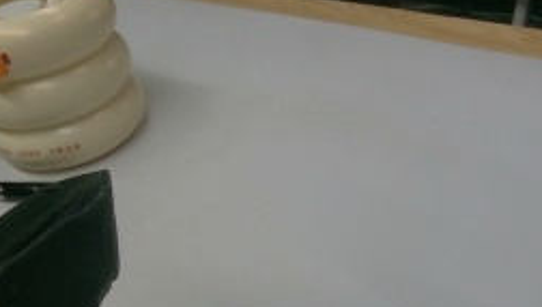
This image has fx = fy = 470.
What distance separates pixel <136, 132> from the camera?
[A] 69.5 centimetres [B] 33.2 centimetres [C] 15.9 centimetres
[B]
distance camera pixel <323, 9>
[A] 111.7 centimetres [B] 240.9 centimetres [C] 51.8 centimetres
[C]
Find the distance between pixel <241, 114> and the camera.
[A] 33.4 centimetres [B] 23.1 centimetres
[A]
am i right that pixel <302, 258> is further from camera than pixel <16, 228>
[A] No [B] Yes
[B]
